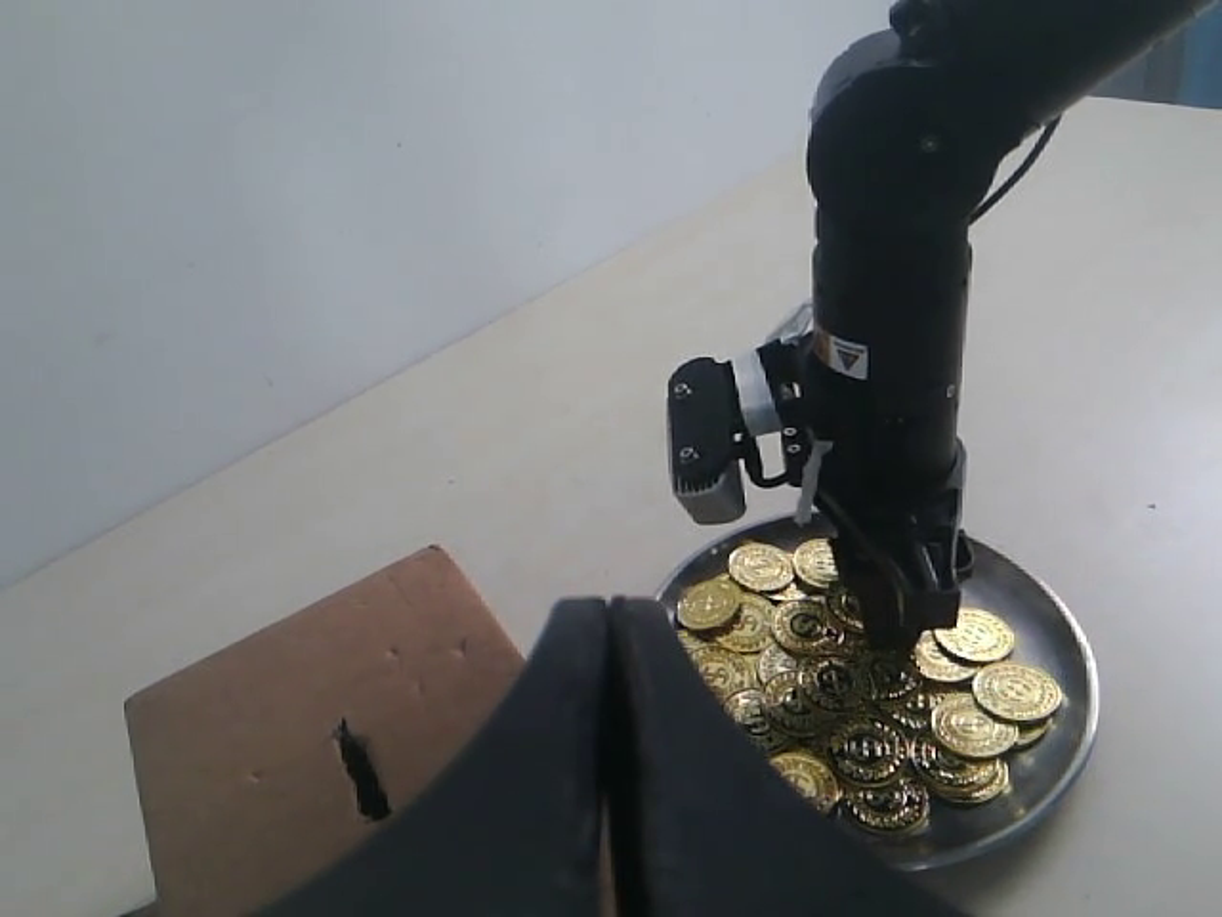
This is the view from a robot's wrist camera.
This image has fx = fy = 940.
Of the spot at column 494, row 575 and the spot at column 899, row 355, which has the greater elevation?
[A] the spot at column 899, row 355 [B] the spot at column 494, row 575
A
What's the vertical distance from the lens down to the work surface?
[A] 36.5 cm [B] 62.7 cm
A
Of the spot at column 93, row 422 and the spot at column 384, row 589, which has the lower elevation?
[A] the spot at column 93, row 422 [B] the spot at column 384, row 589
A
